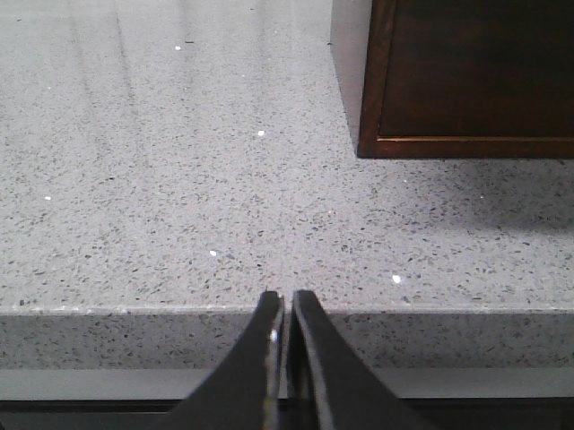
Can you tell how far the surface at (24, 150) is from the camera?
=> About 29.9 centimeters from the camera.
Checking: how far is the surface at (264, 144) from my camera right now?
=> About 30.2 centimeters from the camera.
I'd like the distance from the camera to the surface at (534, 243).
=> Around 21.3 centimeters.
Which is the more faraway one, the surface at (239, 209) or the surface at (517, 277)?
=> The surface at (239, 209).
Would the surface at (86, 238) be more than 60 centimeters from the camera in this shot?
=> no
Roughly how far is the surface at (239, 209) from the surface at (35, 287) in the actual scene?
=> About 10.1 centimeters apart.
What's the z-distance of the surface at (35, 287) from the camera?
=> 19.5 centimeters, roughly.
